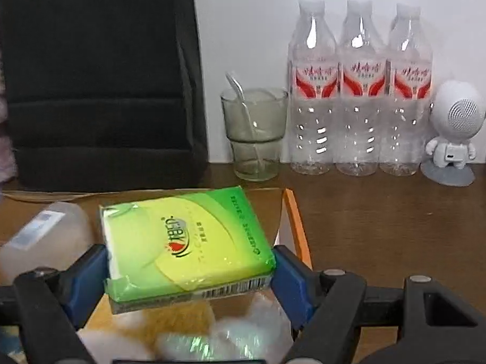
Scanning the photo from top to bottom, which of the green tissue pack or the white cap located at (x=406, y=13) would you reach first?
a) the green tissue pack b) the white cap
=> b
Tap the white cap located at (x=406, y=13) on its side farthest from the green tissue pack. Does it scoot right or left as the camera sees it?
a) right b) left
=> b
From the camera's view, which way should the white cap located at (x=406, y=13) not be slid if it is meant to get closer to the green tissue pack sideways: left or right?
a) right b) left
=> a
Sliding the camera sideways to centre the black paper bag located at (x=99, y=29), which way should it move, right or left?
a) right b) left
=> b
